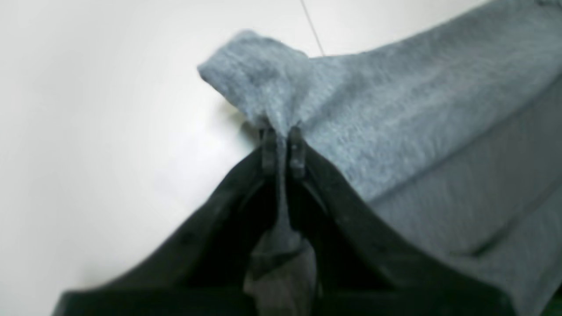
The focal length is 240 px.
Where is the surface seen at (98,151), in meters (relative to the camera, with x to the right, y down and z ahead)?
(-0.118, -0.006, 0.150)

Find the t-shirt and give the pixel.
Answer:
(395, 109)

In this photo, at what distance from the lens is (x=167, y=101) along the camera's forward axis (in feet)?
0.52

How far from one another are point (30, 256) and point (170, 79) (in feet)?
0.45

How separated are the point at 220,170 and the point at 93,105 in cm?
9.0

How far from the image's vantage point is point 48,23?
151 mm

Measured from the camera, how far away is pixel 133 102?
0.16 metres

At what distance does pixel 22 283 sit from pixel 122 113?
0.12m

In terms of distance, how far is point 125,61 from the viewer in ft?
0.52

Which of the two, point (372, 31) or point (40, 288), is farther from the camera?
point (372, 31)

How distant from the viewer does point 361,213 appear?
0.07 meters

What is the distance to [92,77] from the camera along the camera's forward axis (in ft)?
0.50

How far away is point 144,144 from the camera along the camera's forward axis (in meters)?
0.15

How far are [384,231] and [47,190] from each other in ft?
0.62

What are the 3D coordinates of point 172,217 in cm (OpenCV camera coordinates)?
(-7.3, 3.7, 15.4)

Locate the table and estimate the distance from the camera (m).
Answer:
[88, 131], 0.150 m

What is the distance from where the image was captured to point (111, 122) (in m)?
0.15
